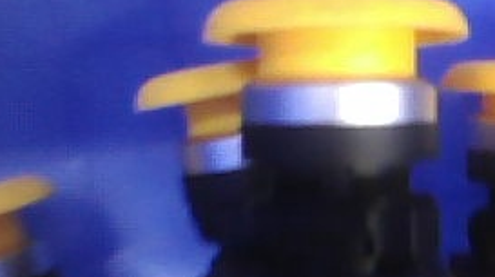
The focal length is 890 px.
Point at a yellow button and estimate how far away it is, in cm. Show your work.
Position in the image: (316, 35)
Edges: (205, 35), (466, 35)
Span in pixels = 466 − 205 = 261 px
Real span ≈ 4.0 cm
Depth = focal length × real span ÷ span in pixels = 890 × 4.0 ÷ 261 = 13.6 cm
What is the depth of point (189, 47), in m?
0.163
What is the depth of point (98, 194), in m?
0.165
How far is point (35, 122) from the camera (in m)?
0.165
